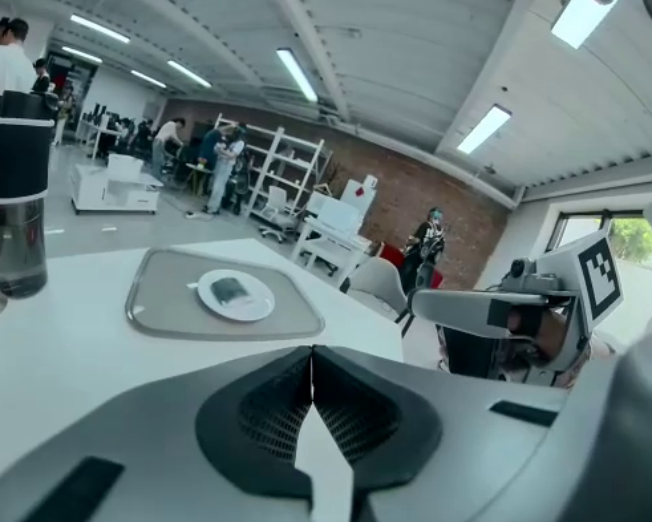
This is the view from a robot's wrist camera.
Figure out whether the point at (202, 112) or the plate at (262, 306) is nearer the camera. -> It looks like the plate at (262, 306) is nearer.
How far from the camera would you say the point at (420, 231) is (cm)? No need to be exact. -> 278cm or so.
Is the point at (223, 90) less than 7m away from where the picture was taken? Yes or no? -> yes
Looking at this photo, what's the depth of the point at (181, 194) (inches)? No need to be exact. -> Somewhere near 125in.
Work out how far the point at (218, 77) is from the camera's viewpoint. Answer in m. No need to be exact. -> The depth is 3.22m.
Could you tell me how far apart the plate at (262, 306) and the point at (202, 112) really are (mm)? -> I get 7002mm.
